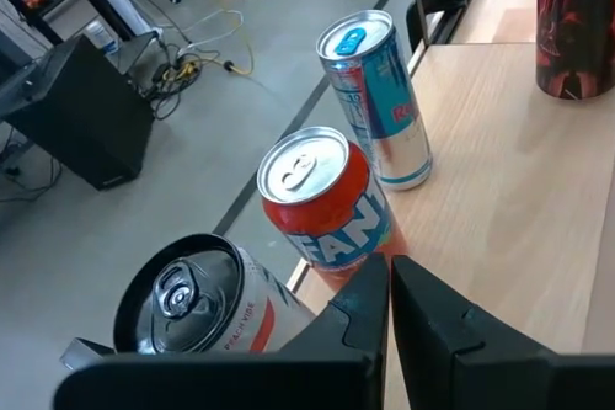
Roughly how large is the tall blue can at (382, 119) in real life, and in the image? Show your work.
True span ≈ 13.9 cm
Edges: (348, 16), (405, 189)
Span in the image = √((405 − 348)² + (189 − 16)²) = 182 px
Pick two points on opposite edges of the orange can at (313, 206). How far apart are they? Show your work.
True span ≈ 6.1 cm
Edges: (283, 234), (368, 158)
Span in the image = √((368 − 283)² + (234 − 158)²) = 114 px
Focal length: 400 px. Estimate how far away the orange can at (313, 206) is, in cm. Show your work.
Distance from the camera = focal length × true span / span in the image = 400 × 6.1 / 114 = 21.4 cm
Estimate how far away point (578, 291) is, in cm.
24.7
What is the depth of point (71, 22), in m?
3.32
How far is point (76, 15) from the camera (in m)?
3.38
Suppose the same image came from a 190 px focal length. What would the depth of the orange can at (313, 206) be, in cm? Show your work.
Distance from the camera = focal length × true span / span in the image = 190 × 6.1 / 114 = 10.2 cm
